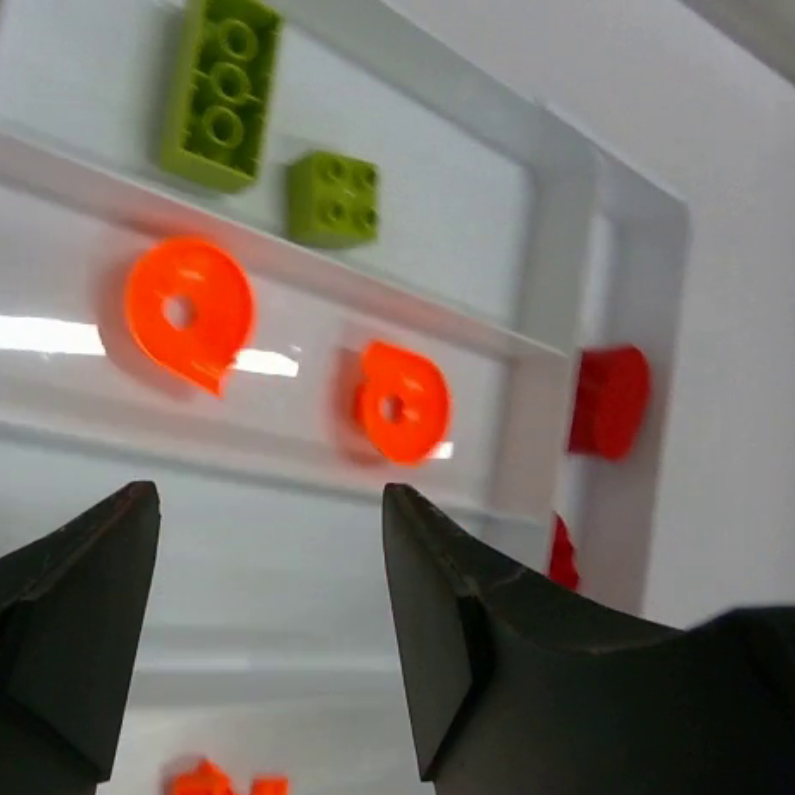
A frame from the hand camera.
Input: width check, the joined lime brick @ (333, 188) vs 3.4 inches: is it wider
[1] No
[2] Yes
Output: 1
